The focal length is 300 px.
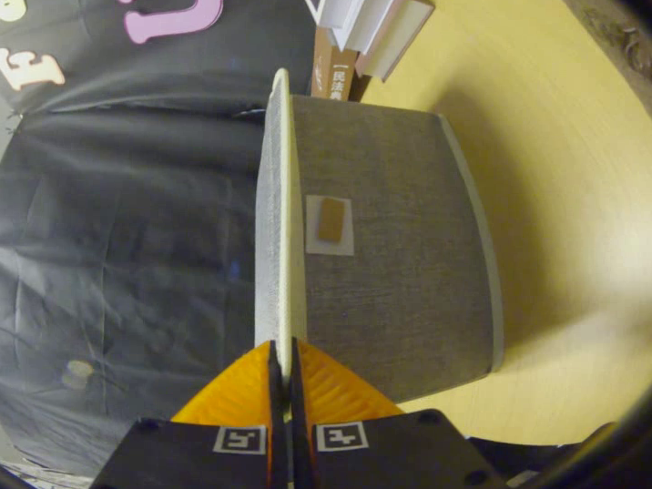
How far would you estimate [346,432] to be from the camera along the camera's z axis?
0.218 feet

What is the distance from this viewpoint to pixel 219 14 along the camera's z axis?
0.55 metres

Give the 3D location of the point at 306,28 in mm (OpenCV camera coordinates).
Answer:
(-26, -702, 639)

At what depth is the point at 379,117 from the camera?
0.725 feet

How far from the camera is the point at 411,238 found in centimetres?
19.3

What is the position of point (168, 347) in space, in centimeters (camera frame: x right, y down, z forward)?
(-42.4, 33.8, 70.2)

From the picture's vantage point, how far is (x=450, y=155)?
0.23 metres

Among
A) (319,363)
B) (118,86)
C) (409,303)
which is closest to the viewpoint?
(319,363)

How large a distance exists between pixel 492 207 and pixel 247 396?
23.8cm

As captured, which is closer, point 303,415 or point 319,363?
point 303,415

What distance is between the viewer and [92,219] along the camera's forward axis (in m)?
0.74

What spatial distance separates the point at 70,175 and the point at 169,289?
641 millimetres

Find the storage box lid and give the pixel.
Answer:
(276,234)

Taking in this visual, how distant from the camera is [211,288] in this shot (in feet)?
2.60

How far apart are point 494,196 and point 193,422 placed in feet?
0.86

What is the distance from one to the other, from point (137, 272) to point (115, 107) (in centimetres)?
77.2

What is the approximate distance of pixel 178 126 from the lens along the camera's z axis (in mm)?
889

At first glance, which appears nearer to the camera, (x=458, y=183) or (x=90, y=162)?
(x=458, y=183)

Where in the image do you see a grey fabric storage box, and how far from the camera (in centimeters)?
(393, 252), 18.6 centimeters
